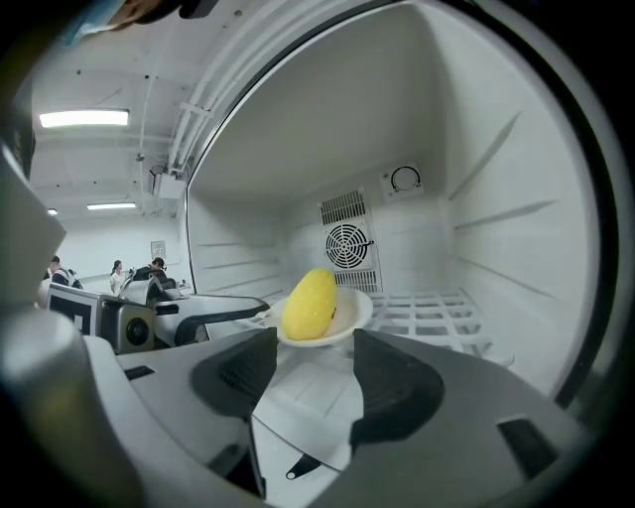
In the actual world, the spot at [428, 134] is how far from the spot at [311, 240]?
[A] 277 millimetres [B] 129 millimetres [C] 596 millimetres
A
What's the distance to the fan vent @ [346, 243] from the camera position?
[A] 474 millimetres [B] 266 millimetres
B
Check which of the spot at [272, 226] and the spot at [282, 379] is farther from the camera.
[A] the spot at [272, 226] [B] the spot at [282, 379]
A
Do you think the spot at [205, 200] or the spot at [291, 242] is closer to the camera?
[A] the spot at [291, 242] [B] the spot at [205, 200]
B
